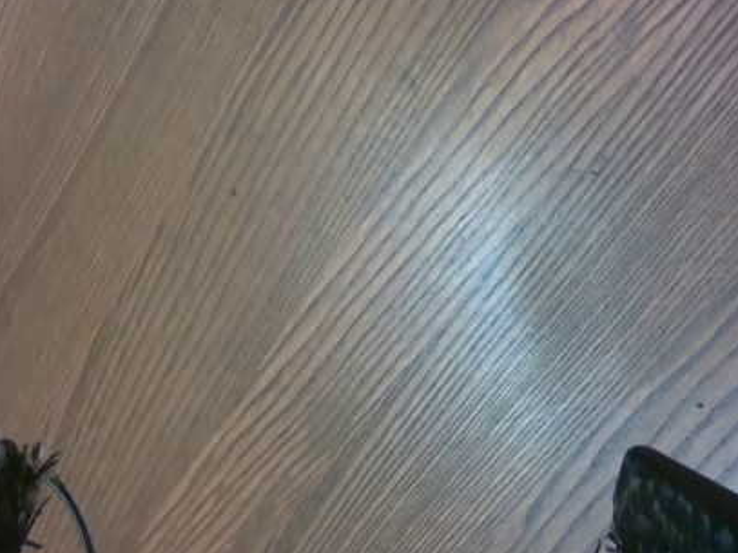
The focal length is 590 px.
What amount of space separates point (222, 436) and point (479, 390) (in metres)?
0.17

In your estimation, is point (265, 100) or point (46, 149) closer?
point (265, 100)

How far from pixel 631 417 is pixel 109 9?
423mm

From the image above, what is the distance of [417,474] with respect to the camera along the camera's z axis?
1.103 feet

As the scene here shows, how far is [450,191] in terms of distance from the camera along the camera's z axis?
0.32 m

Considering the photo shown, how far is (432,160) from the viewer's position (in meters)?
0.32

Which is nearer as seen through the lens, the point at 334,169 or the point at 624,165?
the point at 624,165

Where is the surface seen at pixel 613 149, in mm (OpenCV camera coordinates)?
(118, -62, 290)

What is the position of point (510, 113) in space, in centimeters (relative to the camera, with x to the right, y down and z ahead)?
(7.3, -8.5, 30.8)

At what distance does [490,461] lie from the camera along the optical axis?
12.61 inches

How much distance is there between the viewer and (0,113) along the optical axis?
0.45 meters

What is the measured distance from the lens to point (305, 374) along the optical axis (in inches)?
14.15

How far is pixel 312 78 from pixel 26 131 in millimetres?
255

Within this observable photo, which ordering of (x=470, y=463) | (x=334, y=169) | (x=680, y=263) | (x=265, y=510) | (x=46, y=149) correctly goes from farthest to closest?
(x=46, y=149)
(x=265, y=510)
(x=334, y=169)
(x=470, y=463)
(x=680, y=263)

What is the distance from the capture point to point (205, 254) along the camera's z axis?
0.38 meters

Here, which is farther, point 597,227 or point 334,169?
point 334,169

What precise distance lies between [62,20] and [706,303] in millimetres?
460

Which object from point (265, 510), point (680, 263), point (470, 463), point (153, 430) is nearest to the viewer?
point (680, 263)

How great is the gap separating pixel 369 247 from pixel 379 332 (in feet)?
0.16

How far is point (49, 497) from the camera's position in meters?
0.45

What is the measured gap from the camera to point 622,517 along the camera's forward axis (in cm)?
9.8

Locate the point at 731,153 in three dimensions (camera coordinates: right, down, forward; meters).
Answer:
(0.163, -0.056, 0.273)

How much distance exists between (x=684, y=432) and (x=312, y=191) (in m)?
0.23
